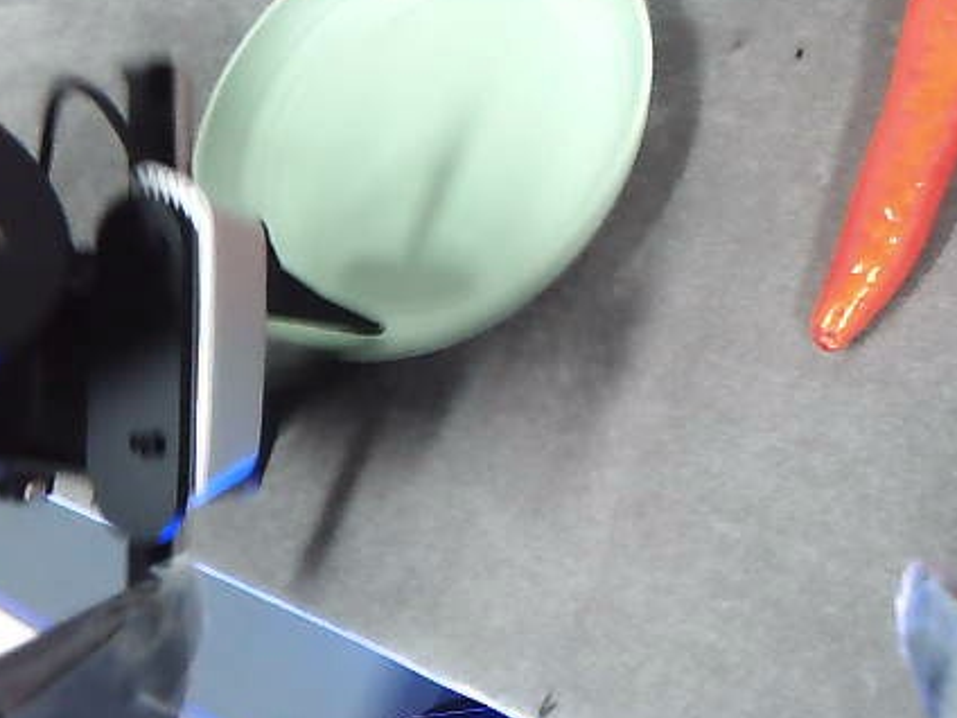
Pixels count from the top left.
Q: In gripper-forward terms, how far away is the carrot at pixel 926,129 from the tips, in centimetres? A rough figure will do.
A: Looks like 21 cm.
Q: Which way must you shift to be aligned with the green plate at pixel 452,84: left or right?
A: That's left.
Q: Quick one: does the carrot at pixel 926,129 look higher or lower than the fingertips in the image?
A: In the image, the carrot at pixel 926,129 appears higher than the fingertips.
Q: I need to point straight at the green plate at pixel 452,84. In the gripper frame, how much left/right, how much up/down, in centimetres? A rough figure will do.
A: Shift 4 cm to the left and 4 cm up.
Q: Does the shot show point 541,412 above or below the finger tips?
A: Point 541,412 appears above the finger tips in the shot.
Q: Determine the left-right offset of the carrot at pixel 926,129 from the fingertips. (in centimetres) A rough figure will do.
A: Approximately 11 cm to the right.
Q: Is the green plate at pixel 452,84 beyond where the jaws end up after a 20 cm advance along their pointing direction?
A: yep
